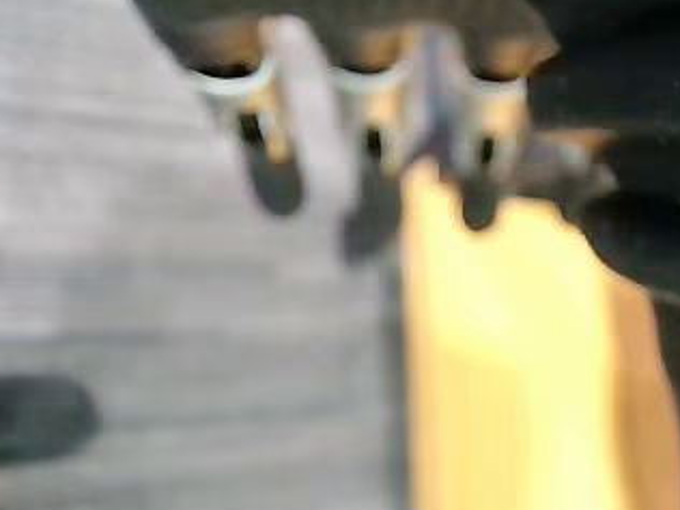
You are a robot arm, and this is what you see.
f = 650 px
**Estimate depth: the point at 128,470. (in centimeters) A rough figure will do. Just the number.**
56

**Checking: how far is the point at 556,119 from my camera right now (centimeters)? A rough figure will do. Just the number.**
7

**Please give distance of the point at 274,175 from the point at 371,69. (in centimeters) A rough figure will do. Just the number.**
5

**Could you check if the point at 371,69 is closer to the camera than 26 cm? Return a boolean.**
True

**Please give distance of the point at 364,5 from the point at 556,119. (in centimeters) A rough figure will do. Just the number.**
4

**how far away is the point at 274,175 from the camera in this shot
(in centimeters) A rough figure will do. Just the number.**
18

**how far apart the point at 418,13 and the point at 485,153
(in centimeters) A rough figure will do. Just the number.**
7

